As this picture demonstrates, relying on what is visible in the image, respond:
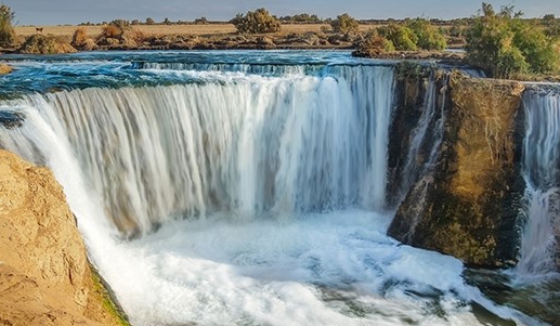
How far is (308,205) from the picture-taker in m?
14.6

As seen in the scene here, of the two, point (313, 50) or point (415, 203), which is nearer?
point (415, 203)

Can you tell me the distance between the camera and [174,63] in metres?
18.7

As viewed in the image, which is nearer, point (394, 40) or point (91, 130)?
point (91, 130)

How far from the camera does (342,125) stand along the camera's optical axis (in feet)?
49.0

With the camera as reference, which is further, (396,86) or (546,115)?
(396,86)

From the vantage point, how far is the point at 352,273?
11.2m

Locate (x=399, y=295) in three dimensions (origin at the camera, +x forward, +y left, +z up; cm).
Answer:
(1046, -219, -243)

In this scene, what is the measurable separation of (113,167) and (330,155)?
222 inches

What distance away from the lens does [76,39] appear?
31807 millimetres

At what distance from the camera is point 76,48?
102 feet

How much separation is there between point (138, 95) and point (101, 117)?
3.67ft

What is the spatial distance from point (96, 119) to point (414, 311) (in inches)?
301

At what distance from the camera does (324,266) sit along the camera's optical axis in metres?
11.4

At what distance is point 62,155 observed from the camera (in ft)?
36.1

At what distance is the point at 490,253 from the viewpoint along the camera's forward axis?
12.0 metres

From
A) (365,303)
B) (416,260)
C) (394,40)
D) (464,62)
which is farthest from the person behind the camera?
(394,40)

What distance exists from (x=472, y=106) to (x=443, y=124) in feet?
2.52

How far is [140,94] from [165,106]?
64 cm

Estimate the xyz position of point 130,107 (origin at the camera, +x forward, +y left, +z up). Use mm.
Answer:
(12853, 3419, 1264)

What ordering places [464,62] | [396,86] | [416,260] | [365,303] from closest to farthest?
[365,303]
[416,260]
[396,86]
[464,62]

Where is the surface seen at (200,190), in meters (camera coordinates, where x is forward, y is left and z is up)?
(13.58, 1.90, -0.65)

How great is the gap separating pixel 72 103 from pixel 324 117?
6328 millimetres
